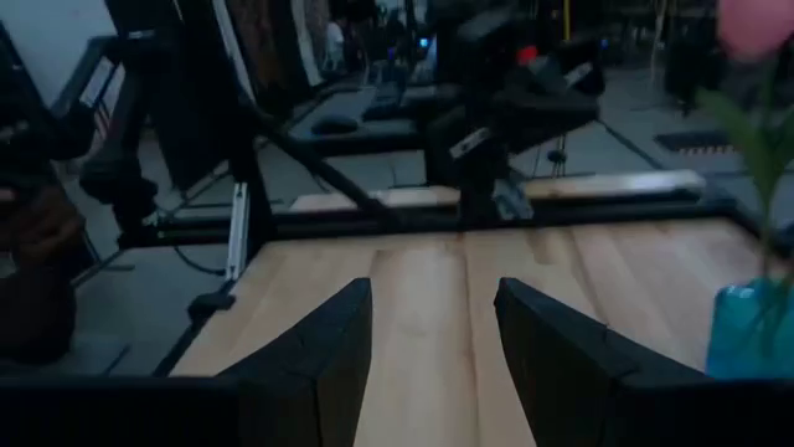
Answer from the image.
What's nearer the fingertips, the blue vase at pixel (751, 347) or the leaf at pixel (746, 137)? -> The leaf.
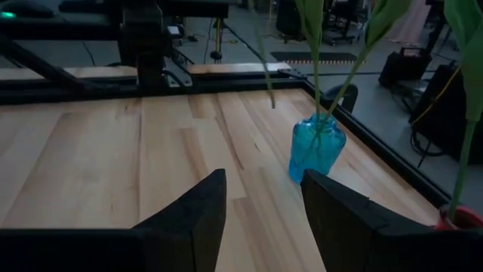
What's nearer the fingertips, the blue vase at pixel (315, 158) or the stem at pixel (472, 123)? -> The stem.
